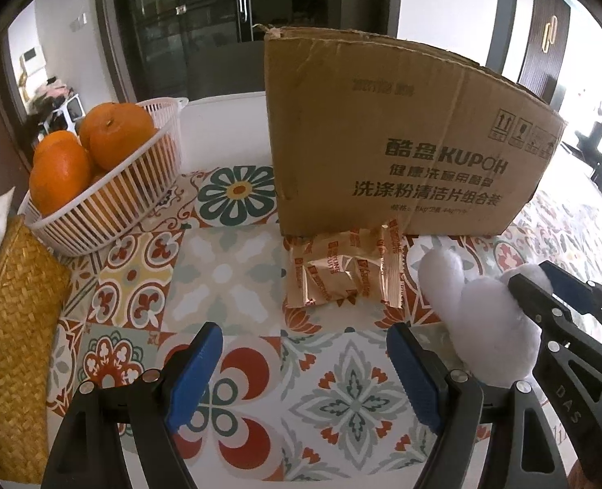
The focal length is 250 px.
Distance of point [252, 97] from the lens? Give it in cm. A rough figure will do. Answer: 44
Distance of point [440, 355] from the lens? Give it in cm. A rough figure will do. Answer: 15
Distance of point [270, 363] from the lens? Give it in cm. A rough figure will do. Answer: 15
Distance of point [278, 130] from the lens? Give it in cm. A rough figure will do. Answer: 13
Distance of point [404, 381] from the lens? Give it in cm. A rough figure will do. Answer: 8
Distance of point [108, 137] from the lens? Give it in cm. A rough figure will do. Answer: 16
